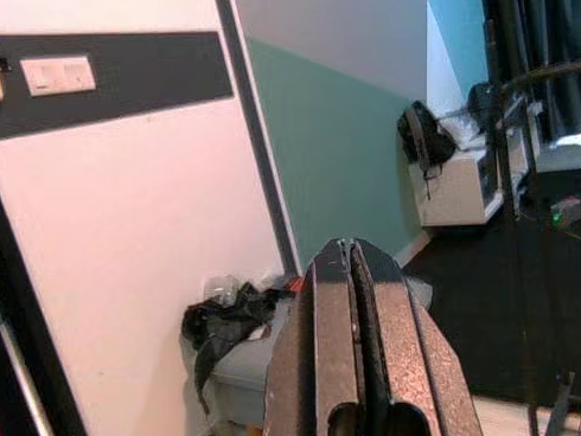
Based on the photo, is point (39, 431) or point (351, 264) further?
point (39, 431)

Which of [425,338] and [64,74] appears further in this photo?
[64,74]

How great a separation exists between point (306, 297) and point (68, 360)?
119.2cm

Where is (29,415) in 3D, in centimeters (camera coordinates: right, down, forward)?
(-58.2, 43.9, 111.7)

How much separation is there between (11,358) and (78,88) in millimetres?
631

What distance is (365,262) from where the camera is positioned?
9.3 centimetres

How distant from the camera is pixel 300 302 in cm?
8.9

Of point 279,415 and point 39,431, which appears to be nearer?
point 279,415

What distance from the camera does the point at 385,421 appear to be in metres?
0.07

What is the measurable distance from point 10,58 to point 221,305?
77.4 centimetres

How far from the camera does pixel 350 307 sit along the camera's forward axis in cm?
8.2

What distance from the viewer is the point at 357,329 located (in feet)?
0.26

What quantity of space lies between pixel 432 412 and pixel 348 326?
0.02 m

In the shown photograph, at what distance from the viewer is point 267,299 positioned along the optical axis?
1353 mm

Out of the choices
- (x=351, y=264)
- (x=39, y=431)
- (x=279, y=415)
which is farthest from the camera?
(x=39, y=431)

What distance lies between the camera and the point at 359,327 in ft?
0.26

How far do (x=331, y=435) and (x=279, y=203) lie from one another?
156.0 cm

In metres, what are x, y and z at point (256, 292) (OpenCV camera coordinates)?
(-0.097, 0.213, 1.405)

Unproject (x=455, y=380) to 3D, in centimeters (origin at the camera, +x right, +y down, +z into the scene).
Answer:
(2.5, 2.5, 7.3)

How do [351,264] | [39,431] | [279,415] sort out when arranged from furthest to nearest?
[39,431], [351,264], [279,415]

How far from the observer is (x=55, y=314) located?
1.10 m

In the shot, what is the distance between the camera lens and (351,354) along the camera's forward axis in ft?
0.24
